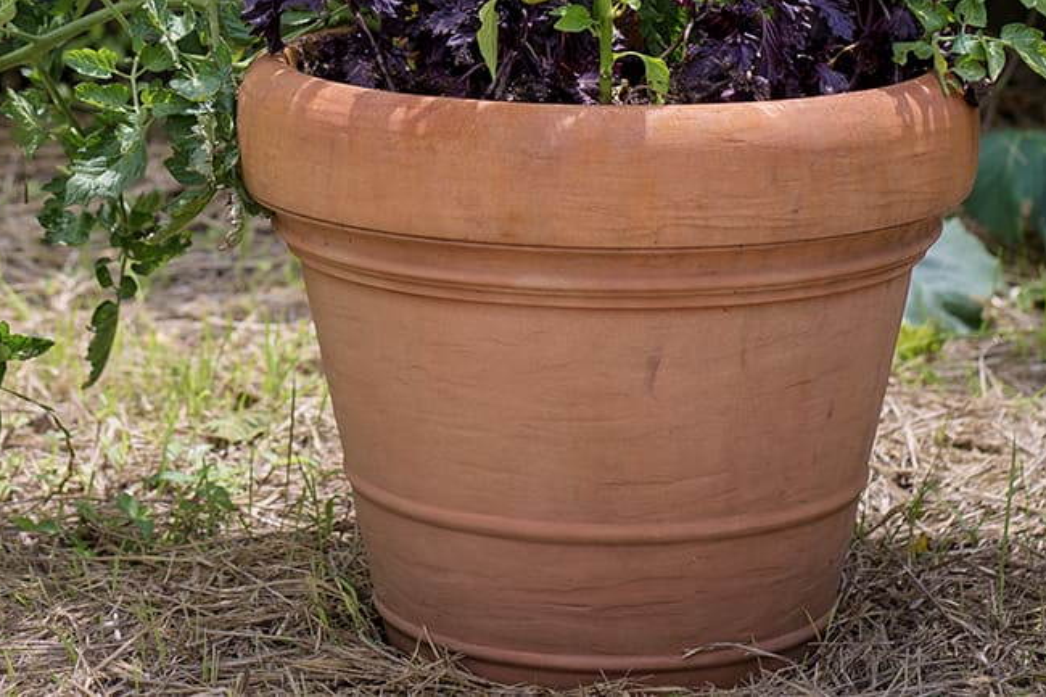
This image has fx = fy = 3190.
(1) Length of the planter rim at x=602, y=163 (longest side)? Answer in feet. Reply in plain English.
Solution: close to 1.3 feet
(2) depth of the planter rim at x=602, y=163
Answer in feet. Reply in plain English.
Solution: Approximately 5.7 feet.
